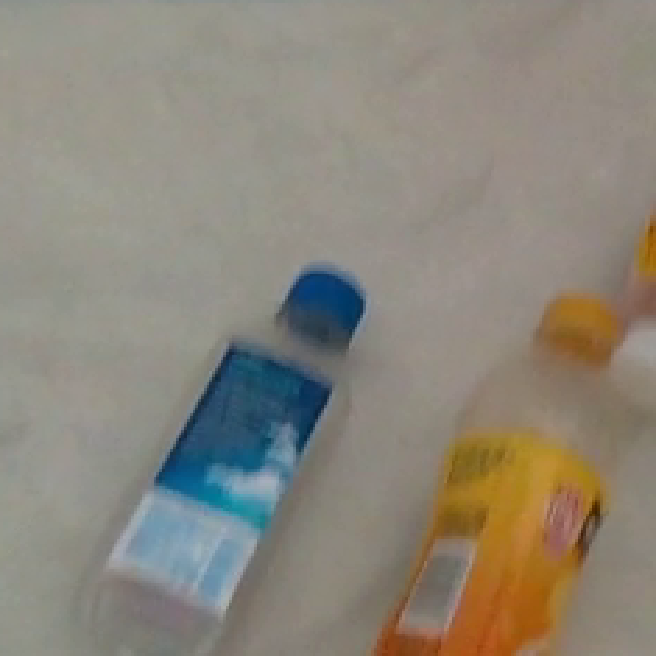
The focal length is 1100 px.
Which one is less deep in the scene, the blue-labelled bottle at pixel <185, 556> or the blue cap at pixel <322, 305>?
Pretty sure it's the blue-labelled bottle.

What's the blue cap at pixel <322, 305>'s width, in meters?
Around 0.029 m, I'd say.

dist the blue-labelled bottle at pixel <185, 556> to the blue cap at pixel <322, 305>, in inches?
Close to 4.5 in.

